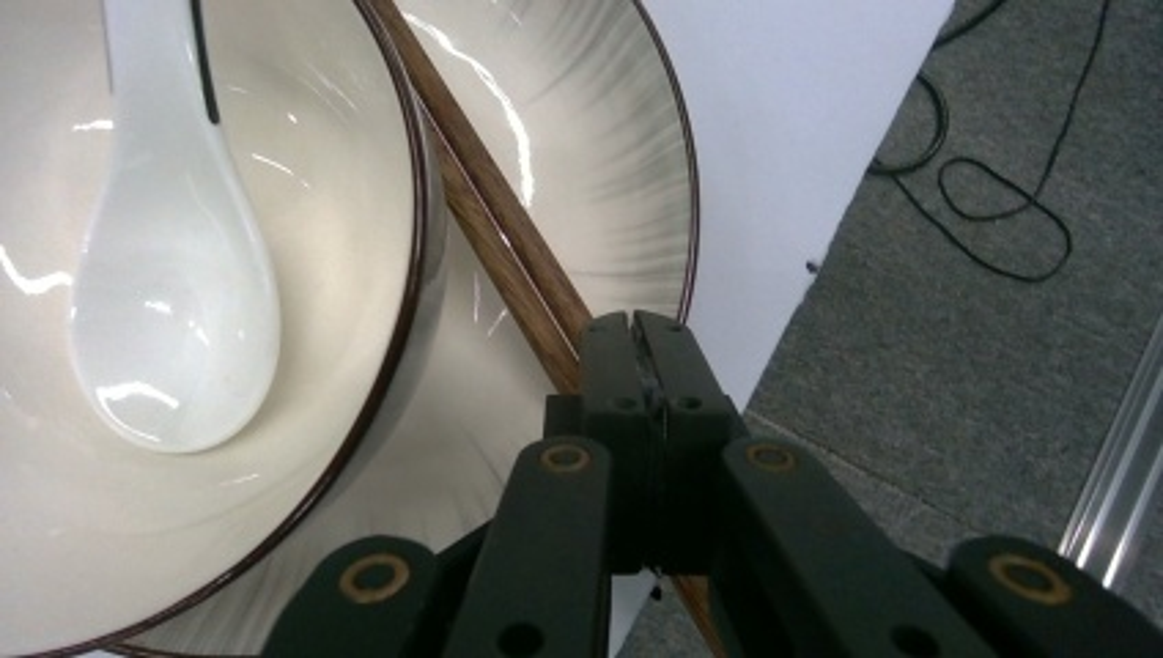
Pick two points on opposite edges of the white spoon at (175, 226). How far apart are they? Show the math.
Physical size ≈ 3.1 cm
Edge pixels: (91, 226), (256, 226)
Apparent size = 256 − 91 = 165 px
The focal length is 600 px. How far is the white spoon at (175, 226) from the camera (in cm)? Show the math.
Distance from the camera = focal length × physical size ÷ apparent size = 600 × 3.1 ÷ 165 = 11.3 cm
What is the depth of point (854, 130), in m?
0.17
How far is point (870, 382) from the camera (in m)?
0.81
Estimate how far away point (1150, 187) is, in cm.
85.8
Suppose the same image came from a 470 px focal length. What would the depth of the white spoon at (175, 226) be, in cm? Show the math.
Distance from the camera = focal length × physical size ÷ apparent size = 470 × 3.1 ÷ 165 = 8.8 cm
